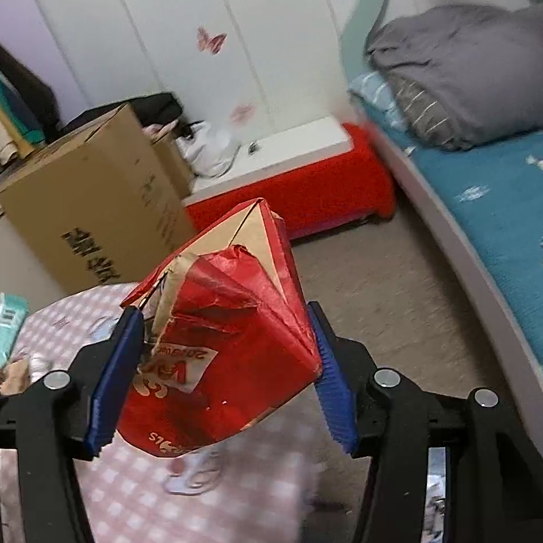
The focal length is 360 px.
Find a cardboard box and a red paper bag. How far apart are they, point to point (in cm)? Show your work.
Cardboard box: pixel (173, 164), depth ≈ 133.7 cm
Red paper bag: pixel (231, 338), depth ≈ 10.5 cm
Offset in the image plane ≈ 31.8 cm
Depth offset = 133.7 − 10.5 = 123.2 cm
Straight-line distance = √(offset in the image plane² + depth offset²) = √(31.8² + 123.2²) = 127.2 cm
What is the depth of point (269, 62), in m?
1.382
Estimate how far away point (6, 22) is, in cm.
120.0
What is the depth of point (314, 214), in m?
1.357
